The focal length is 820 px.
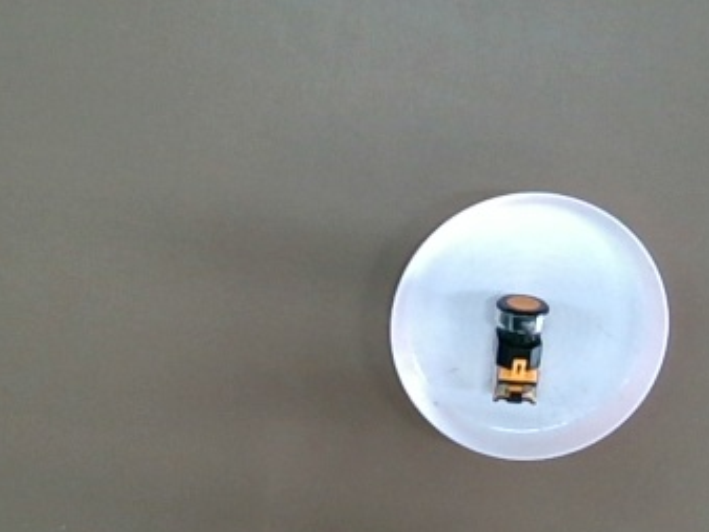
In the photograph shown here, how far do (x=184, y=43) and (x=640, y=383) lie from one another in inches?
14.88

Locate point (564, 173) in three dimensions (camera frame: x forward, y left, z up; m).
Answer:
(0.536, -0.139, 0.061)

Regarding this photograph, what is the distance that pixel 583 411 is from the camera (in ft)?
1.824

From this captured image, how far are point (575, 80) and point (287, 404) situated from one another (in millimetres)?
294

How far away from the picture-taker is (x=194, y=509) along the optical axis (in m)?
0.600

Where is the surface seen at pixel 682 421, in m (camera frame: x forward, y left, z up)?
(0.559, -0.232, -0.110)

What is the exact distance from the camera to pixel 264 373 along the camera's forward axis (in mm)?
577

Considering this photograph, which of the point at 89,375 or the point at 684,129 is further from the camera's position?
the point at 89,375

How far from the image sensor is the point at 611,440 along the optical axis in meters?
0.566

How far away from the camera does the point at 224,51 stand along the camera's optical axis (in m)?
0.541

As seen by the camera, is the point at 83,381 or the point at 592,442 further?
the point at 83,381

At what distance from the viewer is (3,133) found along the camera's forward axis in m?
0.562

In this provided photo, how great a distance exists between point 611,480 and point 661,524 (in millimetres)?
52

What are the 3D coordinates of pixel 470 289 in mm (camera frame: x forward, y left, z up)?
(551, -79, -16)

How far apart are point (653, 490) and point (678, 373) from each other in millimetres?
90

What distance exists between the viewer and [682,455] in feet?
1.848

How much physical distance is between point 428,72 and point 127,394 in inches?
12.12

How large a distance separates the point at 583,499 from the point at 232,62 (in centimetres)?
39.0

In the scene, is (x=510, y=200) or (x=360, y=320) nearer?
(x=510, y=200)

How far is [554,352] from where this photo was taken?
0.552m

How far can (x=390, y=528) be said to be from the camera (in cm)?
59.1
